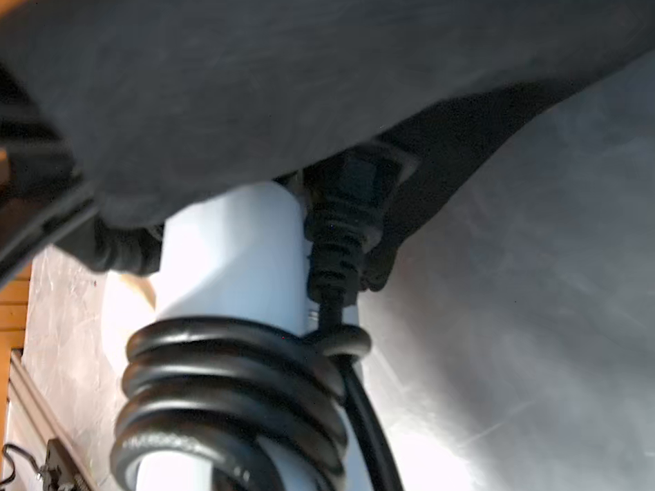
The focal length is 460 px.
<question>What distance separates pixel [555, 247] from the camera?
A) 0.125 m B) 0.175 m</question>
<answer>B</answer>
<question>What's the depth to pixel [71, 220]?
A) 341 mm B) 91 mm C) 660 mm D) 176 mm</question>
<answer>B</answer>
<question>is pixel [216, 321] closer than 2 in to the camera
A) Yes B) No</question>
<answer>B</answer>
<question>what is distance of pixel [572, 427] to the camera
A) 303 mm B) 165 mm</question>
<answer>B</answer>
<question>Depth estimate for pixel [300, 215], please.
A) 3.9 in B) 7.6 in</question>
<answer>A</answer>
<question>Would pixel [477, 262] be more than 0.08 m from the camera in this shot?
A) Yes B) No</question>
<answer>A</answer>
